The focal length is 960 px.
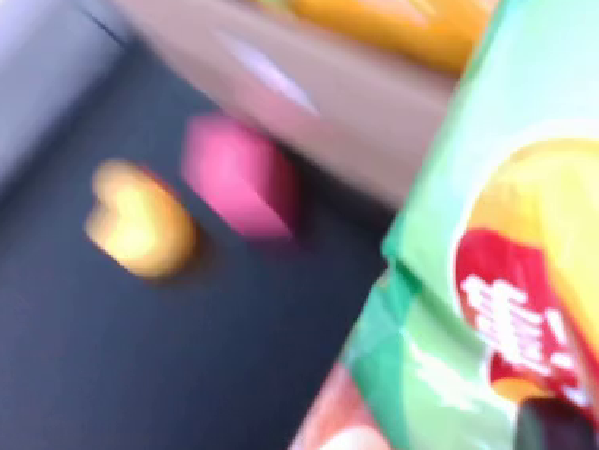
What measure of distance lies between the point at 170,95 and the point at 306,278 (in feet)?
0.583

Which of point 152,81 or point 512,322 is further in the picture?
point 152,81

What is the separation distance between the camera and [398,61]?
34.6 cm

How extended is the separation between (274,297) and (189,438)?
8.7cm

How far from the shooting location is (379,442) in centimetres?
15.0

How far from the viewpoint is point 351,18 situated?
35.9cm

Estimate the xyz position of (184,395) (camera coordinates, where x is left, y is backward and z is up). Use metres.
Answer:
(0.062, -0.521, -0.092)

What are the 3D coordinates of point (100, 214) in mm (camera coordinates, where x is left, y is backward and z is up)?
(125, -608, 7)

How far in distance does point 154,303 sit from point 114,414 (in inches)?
2.60

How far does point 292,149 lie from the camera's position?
22.07 inches

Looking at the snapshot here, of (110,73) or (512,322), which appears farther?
(110,73)

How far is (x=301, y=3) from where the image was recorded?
374mm

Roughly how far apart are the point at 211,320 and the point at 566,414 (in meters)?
0.436

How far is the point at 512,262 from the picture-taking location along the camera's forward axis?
0.122 meters

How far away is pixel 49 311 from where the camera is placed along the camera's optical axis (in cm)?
59.0

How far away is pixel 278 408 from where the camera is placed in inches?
19.43

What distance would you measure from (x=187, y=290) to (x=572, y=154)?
450 millimetres

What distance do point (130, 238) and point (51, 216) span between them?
8.1 centimetres

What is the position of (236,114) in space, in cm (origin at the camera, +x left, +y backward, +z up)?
(3.8, -57.5, 6.6)

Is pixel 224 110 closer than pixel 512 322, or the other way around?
pixel 512 322

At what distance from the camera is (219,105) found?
1.943 ft
